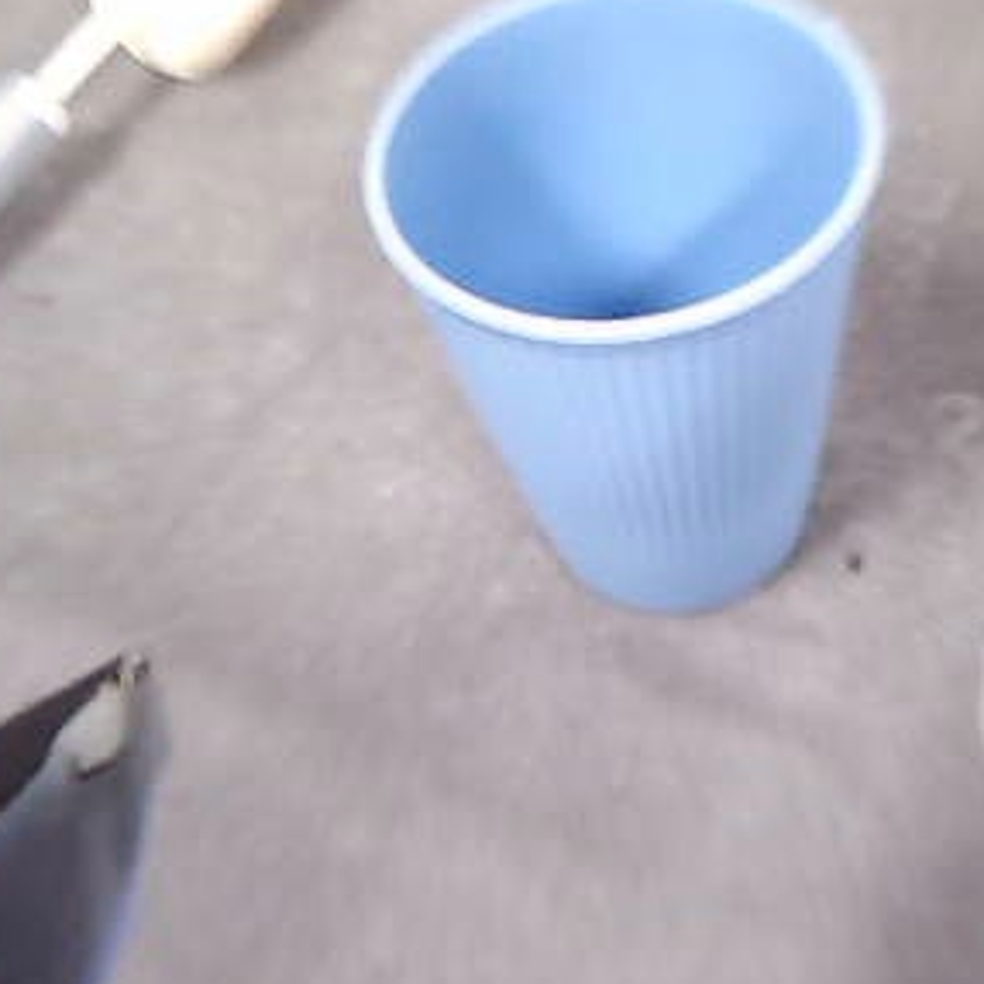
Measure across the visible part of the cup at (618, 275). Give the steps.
True span ≈ 7.6 cm
Opposite edges: (371, 224), (843, 323)
Span in the image = sqrt((843 - 371)^2 + (323 - 224)^2) = 482 px
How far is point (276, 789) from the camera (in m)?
0.302
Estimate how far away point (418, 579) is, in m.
0.326
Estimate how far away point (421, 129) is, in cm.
26.0
